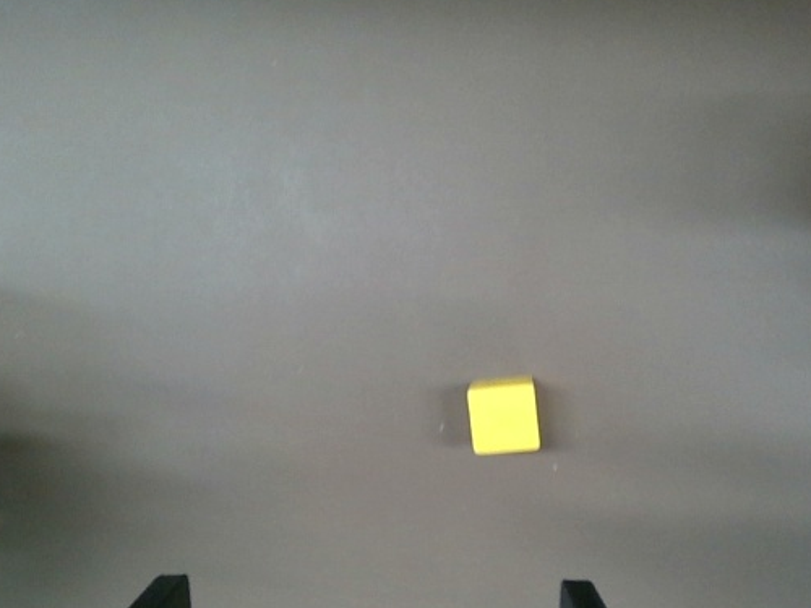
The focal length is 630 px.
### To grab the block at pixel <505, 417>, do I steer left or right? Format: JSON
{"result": "right"}

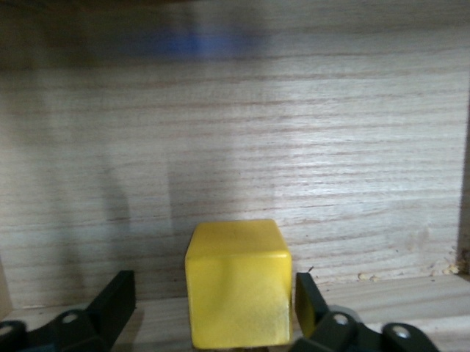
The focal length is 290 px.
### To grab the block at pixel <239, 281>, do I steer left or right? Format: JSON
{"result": "right"}

